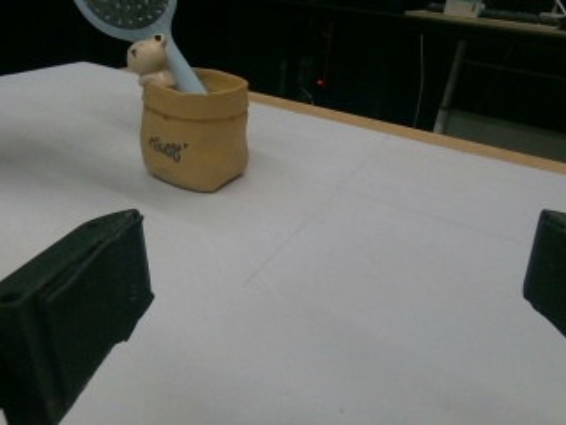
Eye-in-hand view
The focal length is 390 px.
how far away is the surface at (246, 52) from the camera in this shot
Approximately 58.6 inches.
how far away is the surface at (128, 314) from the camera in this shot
Approximately 3.1 inches.
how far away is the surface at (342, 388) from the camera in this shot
Approximately 6.5 inches.
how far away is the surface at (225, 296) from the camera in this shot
Approximately 8.2 inches.
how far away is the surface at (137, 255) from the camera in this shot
Approximately 3.2 inches.
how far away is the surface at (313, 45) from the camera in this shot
Approximately 77.1 inches.
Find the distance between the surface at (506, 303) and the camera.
Its depth is about 8.2 inches.
